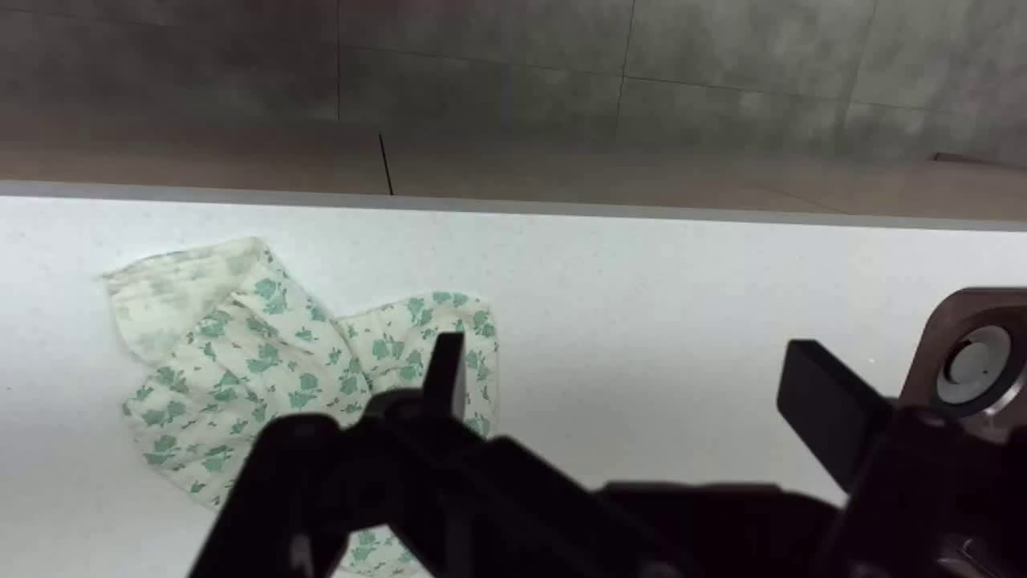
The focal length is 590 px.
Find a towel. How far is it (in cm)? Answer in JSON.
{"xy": [249, 369], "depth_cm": 41.2}
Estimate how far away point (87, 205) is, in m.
0.363
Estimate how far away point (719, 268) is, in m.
0.490
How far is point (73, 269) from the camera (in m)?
0.374
